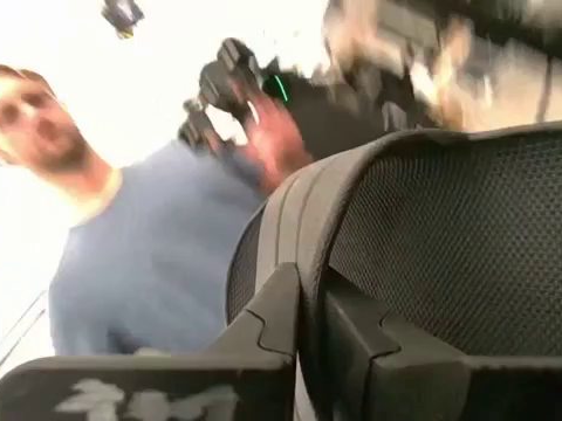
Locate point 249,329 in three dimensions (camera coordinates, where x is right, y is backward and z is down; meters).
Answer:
(-0.005, -0.065, 0.021)

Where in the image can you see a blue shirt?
[149,269]

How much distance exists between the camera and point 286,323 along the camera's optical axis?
6.7 centimetres

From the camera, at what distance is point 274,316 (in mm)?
70

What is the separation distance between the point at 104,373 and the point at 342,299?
5.3 cm

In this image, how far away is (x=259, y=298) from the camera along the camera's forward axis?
0.255ft

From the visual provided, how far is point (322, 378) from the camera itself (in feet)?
0.275

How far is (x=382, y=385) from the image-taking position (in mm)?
53

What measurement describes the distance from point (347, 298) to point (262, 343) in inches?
0.99

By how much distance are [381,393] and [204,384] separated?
0.102 ft

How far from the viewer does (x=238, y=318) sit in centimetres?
6.8

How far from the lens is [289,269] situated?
0.097 m

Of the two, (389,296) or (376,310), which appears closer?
(376,310)

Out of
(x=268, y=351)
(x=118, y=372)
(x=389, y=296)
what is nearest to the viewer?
(x=118, y=372)

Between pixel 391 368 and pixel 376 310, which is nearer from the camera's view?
pixel 391 368

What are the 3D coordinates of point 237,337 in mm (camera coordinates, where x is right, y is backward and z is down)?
(-7, -61, 21)

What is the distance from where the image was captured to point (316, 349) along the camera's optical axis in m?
0.086
